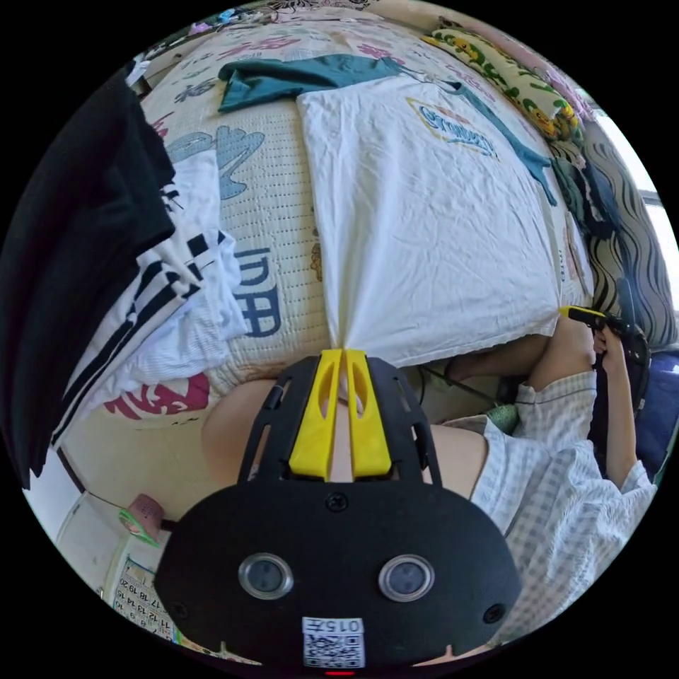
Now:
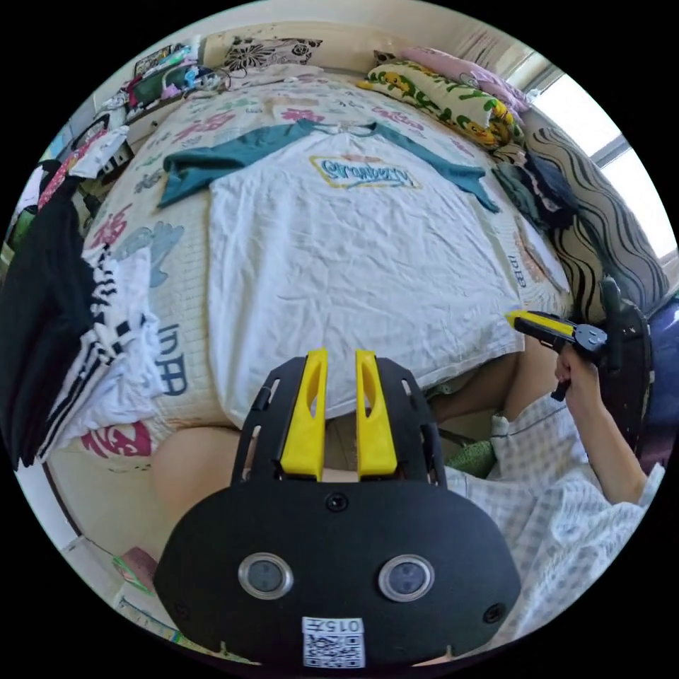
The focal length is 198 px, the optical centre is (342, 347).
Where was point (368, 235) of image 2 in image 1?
[468, 197]
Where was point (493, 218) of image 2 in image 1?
[551, 210]
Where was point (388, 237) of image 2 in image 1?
[482, 204]
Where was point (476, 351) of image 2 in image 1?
[523, 326]
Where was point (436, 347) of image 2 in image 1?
[503, 316]
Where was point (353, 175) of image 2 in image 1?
[450, 130]
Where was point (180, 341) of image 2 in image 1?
[271, 270]
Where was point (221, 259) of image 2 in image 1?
[329, 179]
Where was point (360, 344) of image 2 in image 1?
[460, 303]
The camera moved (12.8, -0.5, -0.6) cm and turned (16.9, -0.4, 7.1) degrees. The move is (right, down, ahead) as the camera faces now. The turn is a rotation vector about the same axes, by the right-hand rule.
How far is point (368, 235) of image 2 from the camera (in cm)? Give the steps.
In image 1: (468, 197)
Lens distortion: too large to triangulate
Estimated depth ≈ 27.9 cm
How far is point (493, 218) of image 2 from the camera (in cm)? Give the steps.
In image 1: (551, 210)
Lens distortion: too large to triangulate
Estimated depth ≈ 39.1 cm
